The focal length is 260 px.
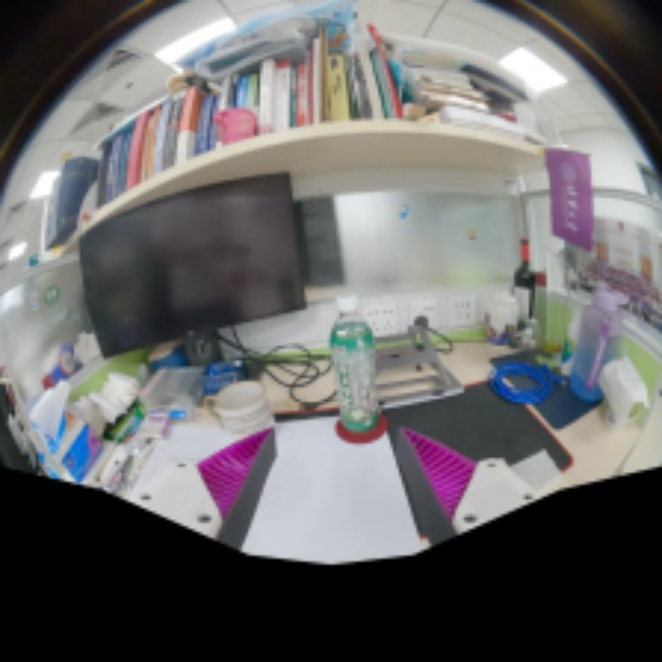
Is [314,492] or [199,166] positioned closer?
[314,492]

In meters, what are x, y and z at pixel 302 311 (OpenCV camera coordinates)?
(-0.073, -0.046, 0.650)

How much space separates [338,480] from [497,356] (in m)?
0.49

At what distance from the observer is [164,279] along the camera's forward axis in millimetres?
466

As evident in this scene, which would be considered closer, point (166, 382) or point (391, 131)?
point (391, 131)

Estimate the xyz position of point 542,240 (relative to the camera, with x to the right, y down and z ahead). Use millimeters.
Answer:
(555, -235, 473)

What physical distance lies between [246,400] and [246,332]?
0.28 metres

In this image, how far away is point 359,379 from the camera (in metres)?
0.35

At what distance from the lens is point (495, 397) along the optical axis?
40.6 cm

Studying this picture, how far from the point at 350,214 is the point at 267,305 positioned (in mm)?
299

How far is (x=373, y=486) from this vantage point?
28.8 centimetres

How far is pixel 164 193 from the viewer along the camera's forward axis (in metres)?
0.39

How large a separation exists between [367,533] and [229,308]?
49.9cm

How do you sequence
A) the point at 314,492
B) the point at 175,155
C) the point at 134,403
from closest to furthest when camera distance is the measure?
the point at 314,492 < the point at 175,155 < the point at 134,403

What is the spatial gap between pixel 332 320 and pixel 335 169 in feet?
1.23

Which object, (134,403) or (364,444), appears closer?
(364,444)

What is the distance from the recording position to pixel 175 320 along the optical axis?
0.50 m

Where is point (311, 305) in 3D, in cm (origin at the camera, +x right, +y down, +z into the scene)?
(-5.1, -6.1, 65.0)

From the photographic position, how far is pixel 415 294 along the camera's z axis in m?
0.64

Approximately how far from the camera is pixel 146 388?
47.7 cm

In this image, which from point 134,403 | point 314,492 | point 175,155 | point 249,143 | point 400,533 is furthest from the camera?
point 134,403

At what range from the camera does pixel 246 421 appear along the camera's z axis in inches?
14.24

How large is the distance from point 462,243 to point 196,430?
30.22 inches
